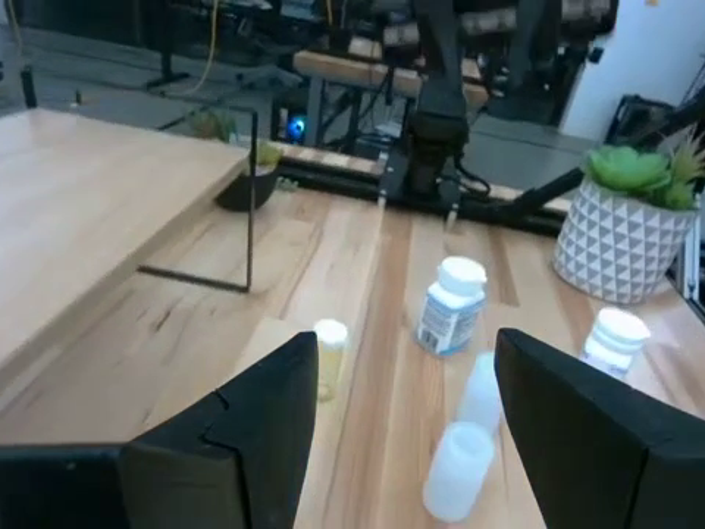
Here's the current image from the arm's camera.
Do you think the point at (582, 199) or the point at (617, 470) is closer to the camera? the point at (617, 470)
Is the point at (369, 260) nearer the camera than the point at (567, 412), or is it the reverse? the point at (567, 412)
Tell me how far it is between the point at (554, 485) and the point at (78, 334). 415 mm
